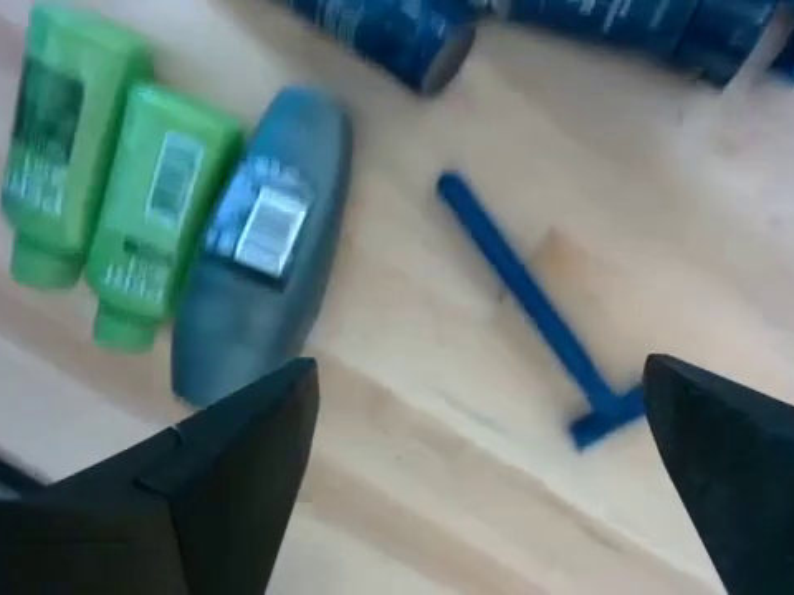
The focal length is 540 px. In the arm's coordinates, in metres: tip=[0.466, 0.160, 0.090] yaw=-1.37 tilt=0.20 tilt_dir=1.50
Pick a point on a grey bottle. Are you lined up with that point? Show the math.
Grey bottle: pixel (252, 240)
Spot straight below the gripper: (519, 279)
Gap right in the picture ≈ -0.086 m
Gap up in the picture ≈ 0.015 m
Picture right, in the arm's axes = (cos(yaw), sin(yaw)) = (cos(-1.37), sin(-1.37)) = (0.199, -0.980)
Picture up, in the arm's axes = (-sin(yaw), cos(yaw)) = (0.980, 0.199)
Move = gap right · picture right + gap up · picture up = -0.086 · (0.199, -0.980) + 0.015 · (0.980, 0.199) = (-0.002, 0.087) m
New position = tip + move = (0.466, 0.160) + (-0.002, 0.087) = (0.464, 0.247) m
Length of the move = √((-0.002)² + 0.087²) = 0.087 m
Lined up (within 0.02 m)? 0.087 ≥ 0.02, so no
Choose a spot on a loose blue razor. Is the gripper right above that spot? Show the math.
Loose blue razor: pixel (543, 314)
Spot straight below the gripper: (519, 279)
Gap right in the picture ≈ 0.009 m
Gap up in the picture ≈ -0.012 m
Picture right, in the arm's axes = (cos(yaw), sin(yaw)) = (cos(-1.37), sin(-1.37)) = (0.199, -0.980)
Picture up, in the arm's axes = (-sin(yaw), cos(yaw)) = (0.980, 0.199)
Move = gap right · picture right + gap up · picture up = 0.009 · (0.199, -0.980) + (-0.012) · (0.980, 0.199) = (-0.010, -0.011) m
New position = tip + move = (0.466, 0.160) + (-0.010, -0.011) = (0.456, 0.149) m
Length of the move = √((-0.010)² + (-0.011)²) = 0.015 m
Lined up (within 0.02 m)? 0.015 < 0.02, so yes
